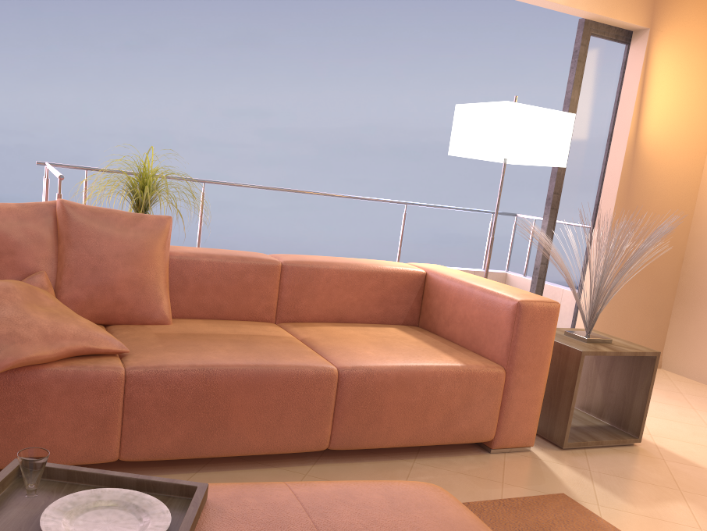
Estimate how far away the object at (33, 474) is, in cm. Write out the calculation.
Edges: (43, 448), (28, 497)
Physical size ≈ 10.3 cm
Size in pixels = √((43 − 28)² + (497 − 448)²) = 51 px
Focal length ≈ 690 px
Depth = focal length × physical size / size in pixels = 690 × 10.3 / 51 = 139.4 cm
